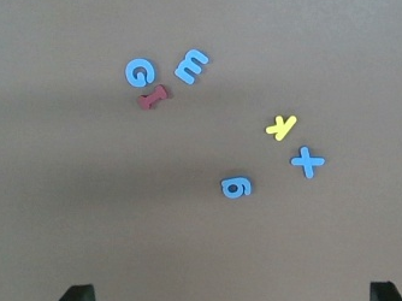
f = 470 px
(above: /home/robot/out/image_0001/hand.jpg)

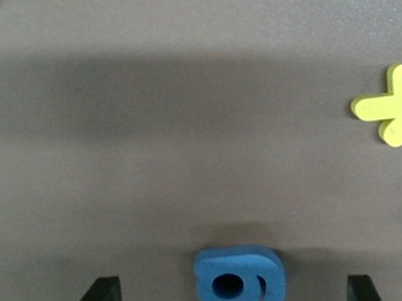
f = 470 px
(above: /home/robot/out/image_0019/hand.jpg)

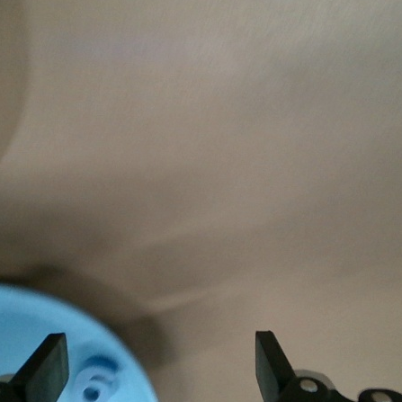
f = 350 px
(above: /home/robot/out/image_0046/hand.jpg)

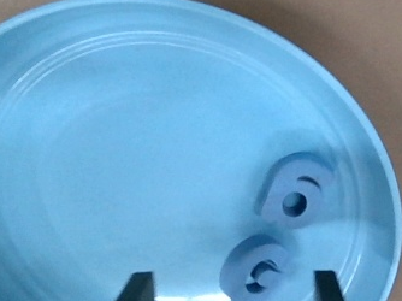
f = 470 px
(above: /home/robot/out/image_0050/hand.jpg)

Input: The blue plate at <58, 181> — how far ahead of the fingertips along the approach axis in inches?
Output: ~1.7 inches.
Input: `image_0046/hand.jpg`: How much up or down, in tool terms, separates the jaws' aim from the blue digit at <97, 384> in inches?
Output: Down 1.9 inches.
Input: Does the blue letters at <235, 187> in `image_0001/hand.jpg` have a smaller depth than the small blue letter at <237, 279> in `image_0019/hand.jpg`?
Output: No.
